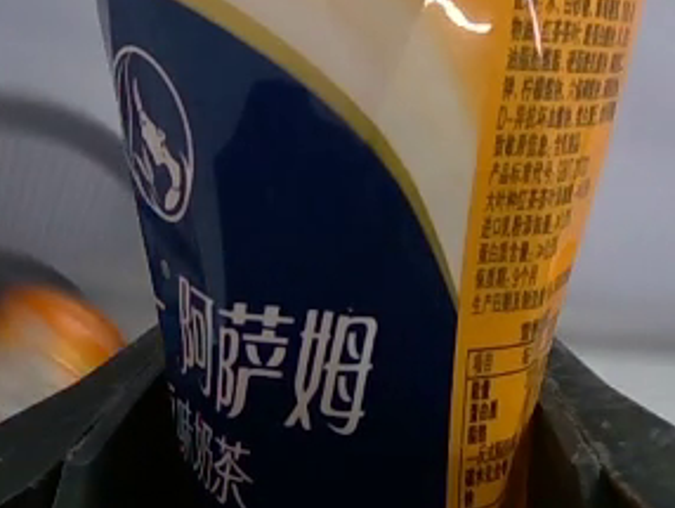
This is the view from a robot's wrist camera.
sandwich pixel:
Not in view
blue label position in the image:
[265, 204]
